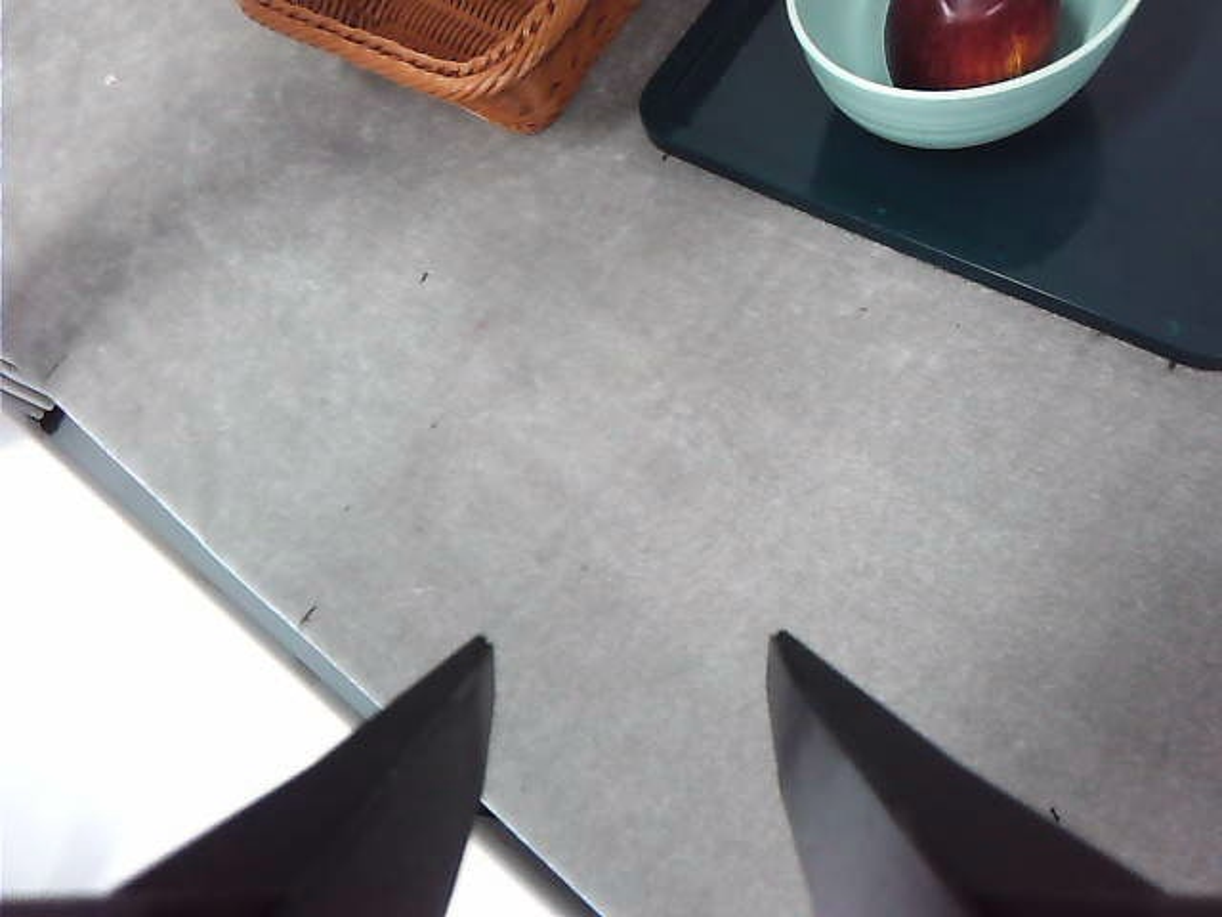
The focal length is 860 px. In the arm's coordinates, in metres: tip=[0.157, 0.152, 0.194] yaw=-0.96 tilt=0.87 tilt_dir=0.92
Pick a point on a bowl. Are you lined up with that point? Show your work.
Bowl: pixel (842, 39)
Going straight down, the gripper lands at: (811, 778)
Error right in the image ≈ 0.040 m
Error up in the image ≈ 0.268 m
Image right, in the arm's axes = (cos(yaw), sin(yaw)) = (cos(-0.96), sin(-0.96)) = (0.574, -0.819)
Image up, in the arm's axes = (-sin(yaw), cos(yaw)) = (0.819, 0.574)
Move = error right × image right + error up × image up = 0.040 × (0.574, -0.819) + 0.268 × (0.819, 0.574) = (0.242, 0.121) m
Target = tip + move = (0.157, 0.152) + (0.242, 0.121) = (0.399, 0.273) m
Distance to move = √(0.242² + 0.121²) = 0.271 m
Lined up (within 0.02 m)? 0.271 ≥ 0.02, so no
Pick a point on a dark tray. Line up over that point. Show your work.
Dark tray: pixel (1089, 214)
Going straight down, the gripper lands at: (811, 778)
Error right in the image ≈ 0.116 m
Error up in the image ≈ 0.188 m
Image right, in the arm's axes = (cos(yaw), sin(yaw)) = (cos(-0.96), sin(-0.96)) = (0.574, -0.819)
Image up, in the arm's axes = (-sin(yaw), cos(yaw)) = (0.819, 0.574)
Move = error right × image right + error up × image up = 0.116 × (0.574, -0.819) + 0.188 × (0.819, 0.574) = (0.221, 0.013) m
Target = tip + move = (0.157, 0.152) + (0.221, 0.013) = (0.378, 0.165) m
Distance to move = √(0.221² + 0.013²) = 0.221 m
Lined up before moving (within 0.02 m)? 0.221 ≥ 0.02, so no
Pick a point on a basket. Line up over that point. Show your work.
Basket: pixel (510, 62)
Going straight down, the gripper lands at: (811, 778)
Error right in the image ≈ -0.086 m
Error up in the image ≈ 0.263 m
Image right, in the arm's axes = (cos(yaw), sin(yaw)) = (cos(-0.96), sin(-0.96)) = (0.574, -0.819)
Image up, in the arm's axes = (-sin(yaw), cos(yaw)) = (0.819, 0.574)
Move = error right × image right + error up × image up = -0.086 × (0.574, -0.819) + 0.263 × (0.819, 0.574) = (0.166, 0.221) m
Target = tip + move = (0.157, 0.152) + (0.166, 0.221) = (0.323, 0.373) m
Distance to move = √(0.166² + 0.221²) = 0.276 m
Lined up before moving (within 0.02 m)? 0.276 ≥ 0.02, so no
